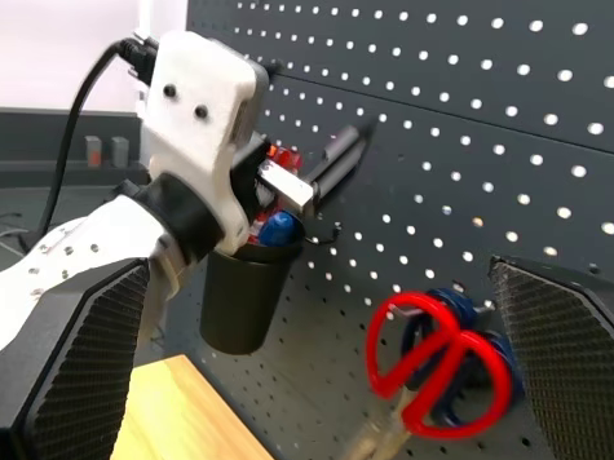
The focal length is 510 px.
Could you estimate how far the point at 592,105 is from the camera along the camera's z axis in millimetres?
258

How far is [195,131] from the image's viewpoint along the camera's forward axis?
0.688ft

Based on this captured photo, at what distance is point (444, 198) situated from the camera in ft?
1.075

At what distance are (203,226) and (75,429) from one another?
0.568 ft

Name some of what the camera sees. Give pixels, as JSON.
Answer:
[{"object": "black cup", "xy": [242, 291]}]

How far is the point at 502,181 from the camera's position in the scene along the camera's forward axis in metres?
0.297

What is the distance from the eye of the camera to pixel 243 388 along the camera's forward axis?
1.864 feet

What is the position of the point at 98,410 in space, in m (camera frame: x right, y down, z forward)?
(-0.032, 0.028, 0.075)

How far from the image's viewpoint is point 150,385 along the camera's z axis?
0.603 meters

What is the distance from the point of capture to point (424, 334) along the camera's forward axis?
319 millimetres

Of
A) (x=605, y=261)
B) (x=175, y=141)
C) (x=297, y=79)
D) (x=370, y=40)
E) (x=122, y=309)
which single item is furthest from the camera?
(x=297, y=79)

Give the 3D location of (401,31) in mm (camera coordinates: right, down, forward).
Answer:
(62, -132, 343)

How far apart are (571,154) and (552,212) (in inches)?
1.24

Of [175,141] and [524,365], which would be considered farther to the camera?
[175,141]

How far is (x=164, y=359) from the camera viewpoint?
2.140 feet

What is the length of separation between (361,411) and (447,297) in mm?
158

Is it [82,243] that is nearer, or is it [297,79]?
[82,243]

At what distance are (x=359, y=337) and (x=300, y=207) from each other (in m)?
0.173
